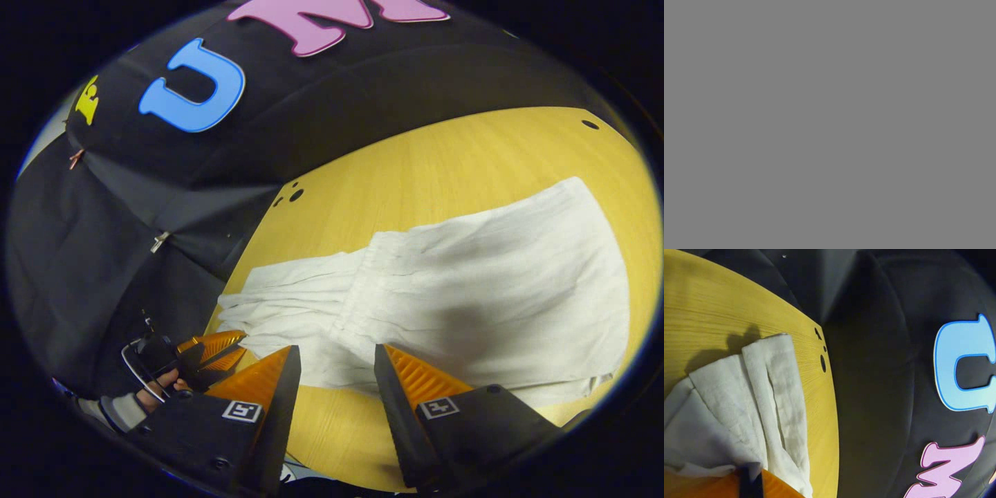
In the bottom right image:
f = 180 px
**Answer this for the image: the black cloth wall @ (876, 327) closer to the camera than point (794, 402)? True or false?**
false

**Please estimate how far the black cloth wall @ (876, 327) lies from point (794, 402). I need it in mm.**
483 millimeters

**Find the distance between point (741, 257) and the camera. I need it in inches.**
15 inches

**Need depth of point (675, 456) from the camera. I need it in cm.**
7 centimeters

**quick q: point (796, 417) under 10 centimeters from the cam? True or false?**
false

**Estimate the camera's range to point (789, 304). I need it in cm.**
34 centimeters

